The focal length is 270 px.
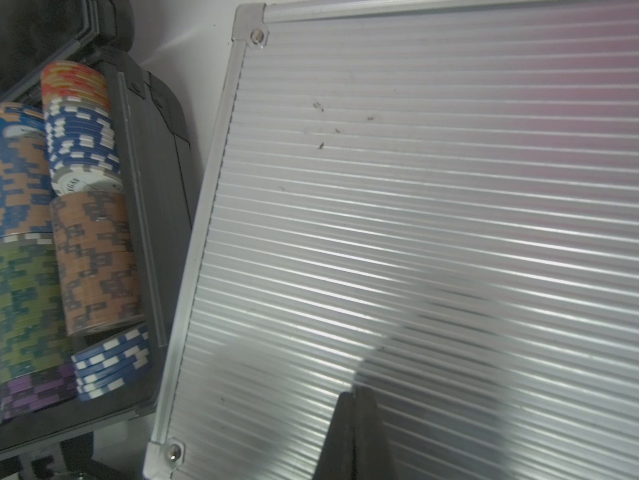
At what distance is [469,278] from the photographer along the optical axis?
82 mm

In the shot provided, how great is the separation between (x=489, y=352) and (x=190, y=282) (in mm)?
112

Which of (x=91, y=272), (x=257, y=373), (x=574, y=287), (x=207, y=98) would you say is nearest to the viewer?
(x=574, y=287)

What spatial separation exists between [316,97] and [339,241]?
0.174 feet

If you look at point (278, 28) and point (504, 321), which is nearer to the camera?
point (504, 321)

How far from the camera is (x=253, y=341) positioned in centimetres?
10.4

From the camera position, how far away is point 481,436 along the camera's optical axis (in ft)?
0.255

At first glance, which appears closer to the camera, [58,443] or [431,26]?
[431,26]

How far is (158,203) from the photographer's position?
0.159 meters

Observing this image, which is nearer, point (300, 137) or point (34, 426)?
point (300, 137)

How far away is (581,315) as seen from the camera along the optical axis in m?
0.072

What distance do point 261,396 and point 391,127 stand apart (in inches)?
4.07

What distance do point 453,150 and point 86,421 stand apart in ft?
0.666

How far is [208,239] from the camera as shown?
4.48 inches

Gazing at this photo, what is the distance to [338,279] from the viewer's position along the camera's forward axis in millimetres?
95

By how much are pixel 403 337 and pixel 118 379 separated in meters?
0.138

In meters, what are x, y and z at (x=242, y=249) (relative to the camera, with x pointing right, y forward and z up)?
(-0.031, 0.108, -0.003)

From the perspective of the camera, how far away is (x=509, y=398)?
0.251ft

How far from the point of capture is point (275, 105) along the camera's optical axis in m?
0.109

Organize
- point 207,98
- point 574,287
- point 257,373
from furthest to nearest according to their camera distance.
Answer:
1. point 207,98
2. point 257,373
3. point 574,287

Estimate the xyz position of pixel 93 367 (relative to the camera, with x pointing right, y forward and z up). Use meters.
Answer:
(-0.109, 0.132, -0.057)

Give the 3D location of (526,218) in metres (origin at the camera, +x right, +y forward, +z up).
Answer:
(0.062, 0.079, 0.006)

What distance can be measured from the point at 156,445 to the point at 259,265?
0.083 metres
